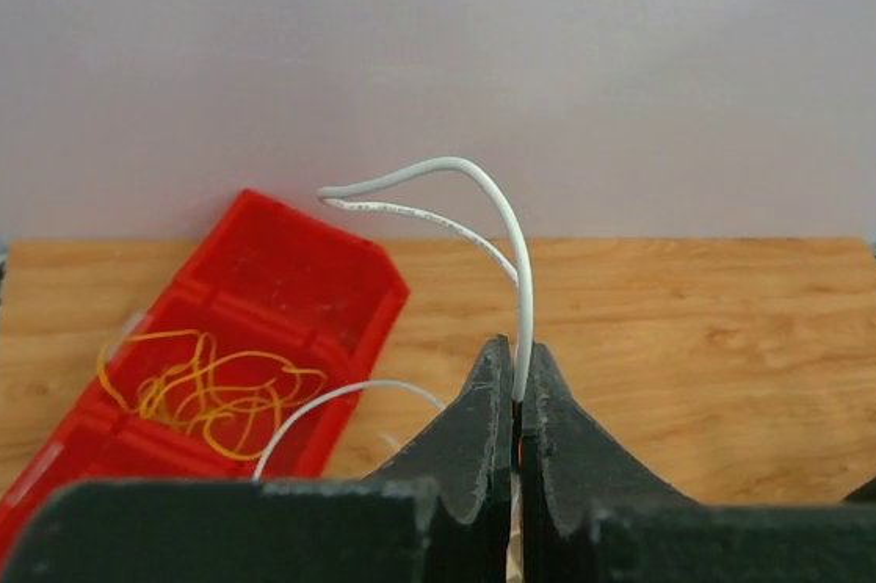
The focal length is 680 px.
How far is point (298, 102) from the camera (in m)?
0.562
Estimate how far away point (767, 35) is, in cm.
63.5
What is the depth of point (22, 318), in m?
0.577
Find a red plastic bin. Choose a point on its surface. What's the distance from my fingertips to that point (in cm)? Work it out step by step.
Where the fingertips would meet: pixel (516, 355), depth ≈ 14.9 cm
Red plastic bin: pixel (278, 265), depth ≈ 67.4 cm
Ahead = object depth - fingertip depth = 67.4 - 14.9 = 52.5 cm
Right of the fingertips ≈ -24.3 cm
Down from the fingertips ≈ -2.8 cm
Distance = sqrt(ahead^2 + right^2 + down^2) = sqrt(52.5^2 + (-24.3)^2 + (-2.8)^2) = 57.9 cm
